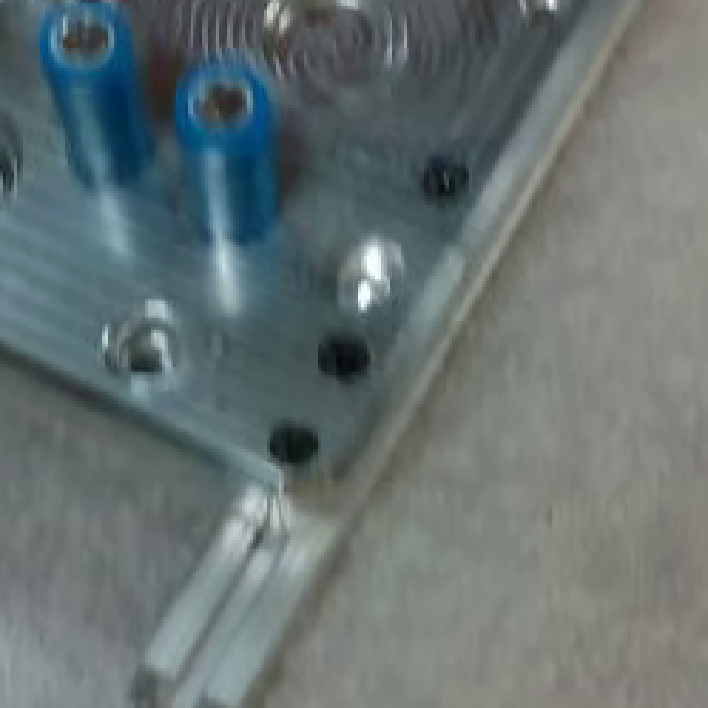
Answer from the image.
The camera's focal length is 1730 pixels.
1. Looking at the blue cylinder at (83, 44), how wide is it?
1.7 cm
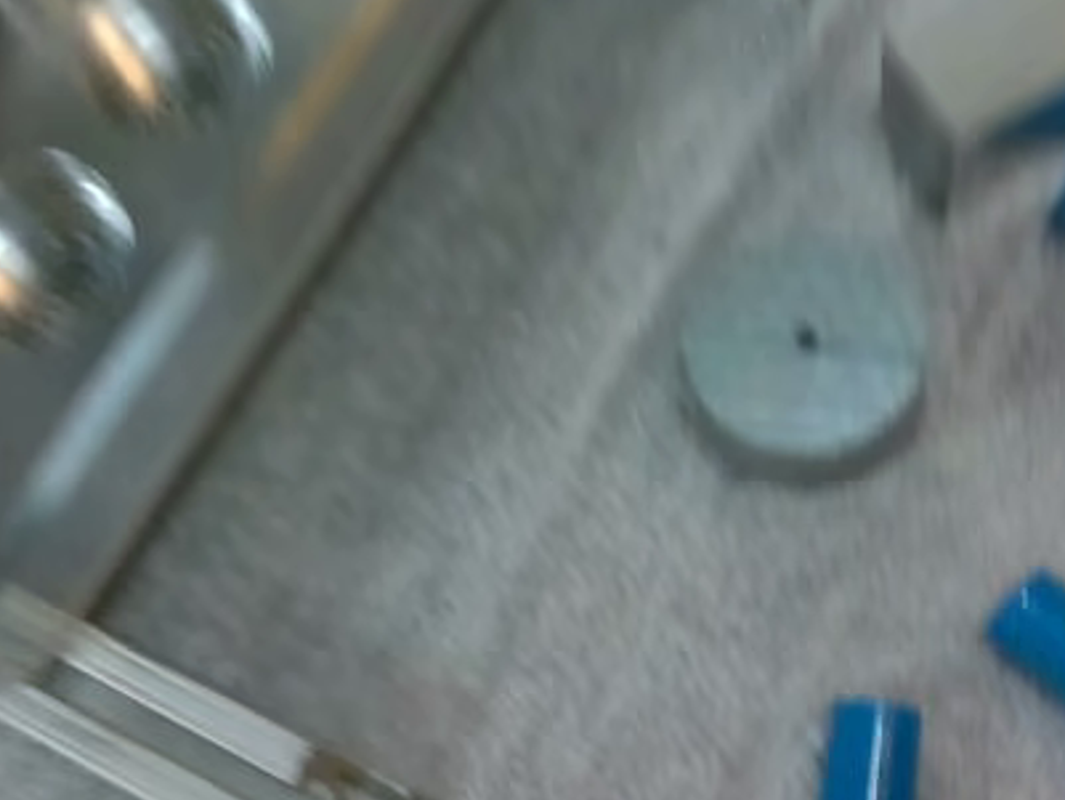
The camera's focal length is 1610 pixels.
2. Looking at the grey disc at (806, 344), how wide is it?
4.8 cm
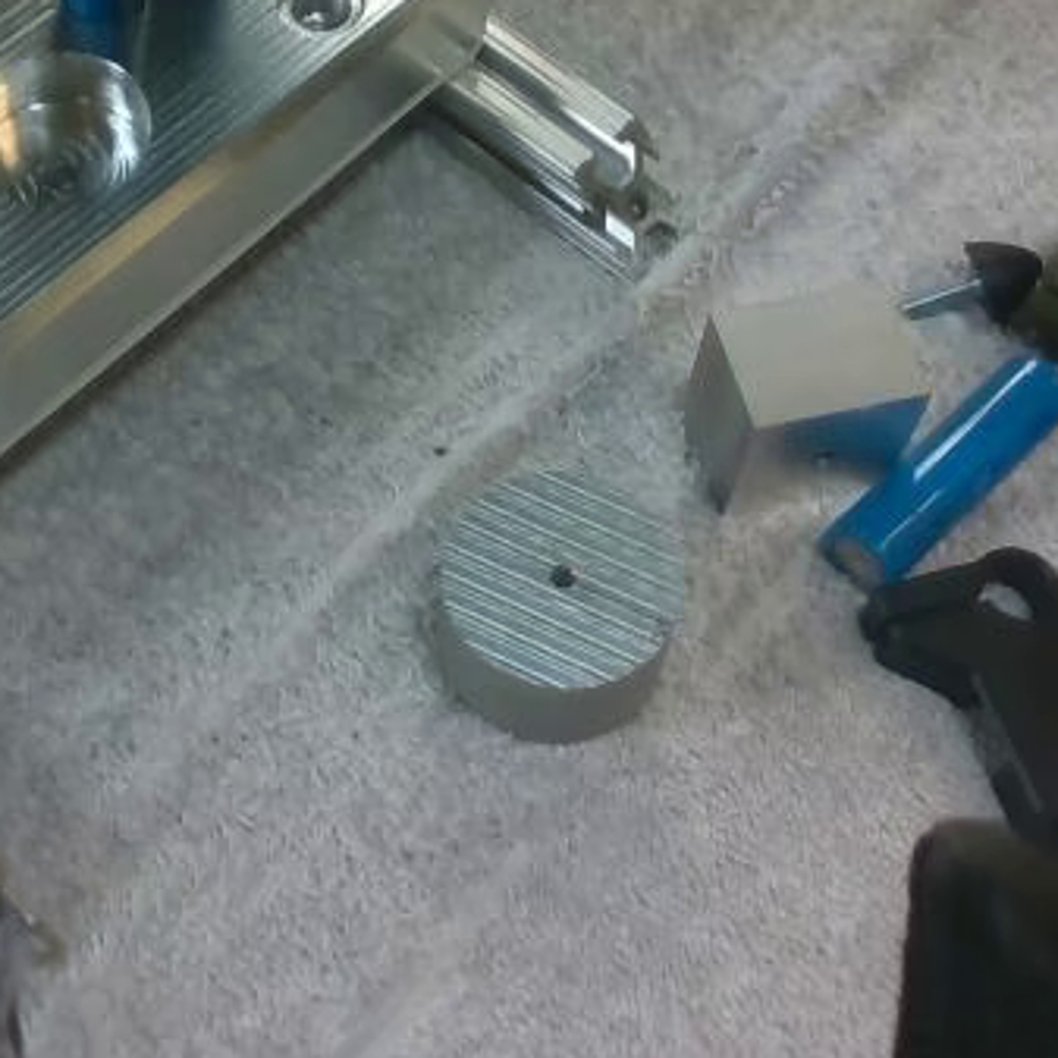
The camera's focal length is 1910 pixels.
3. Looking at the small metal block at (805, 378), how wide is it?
3.3 cm
